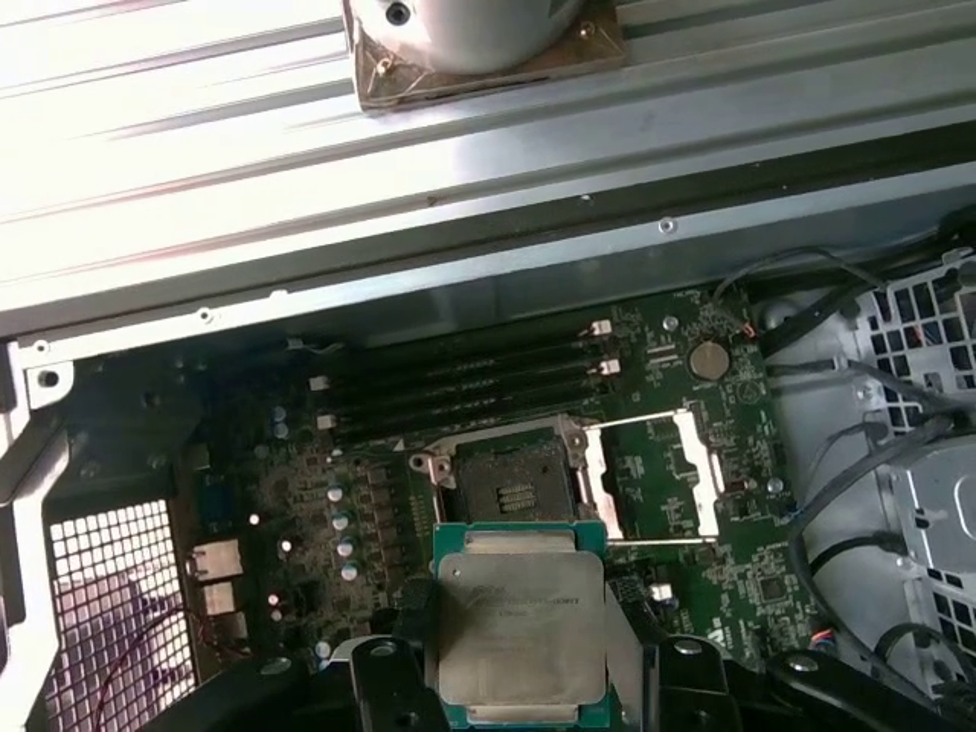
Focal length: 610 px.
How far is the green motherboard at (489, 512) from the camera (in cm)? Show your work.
Physical span ≈ 28.3 cm
Opposite edges: (241, 549), (784, 469)
Span in the image = √((784 - 241)² + (549 - 469)²) = 549 px
Distance = focal length × physical span / span in the image = 610 × 28.3 / 549 = 31.4 cm
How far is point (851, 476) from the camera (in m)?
0.262
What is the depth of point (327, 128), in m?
0.362
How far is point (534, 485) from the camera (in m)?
0.315
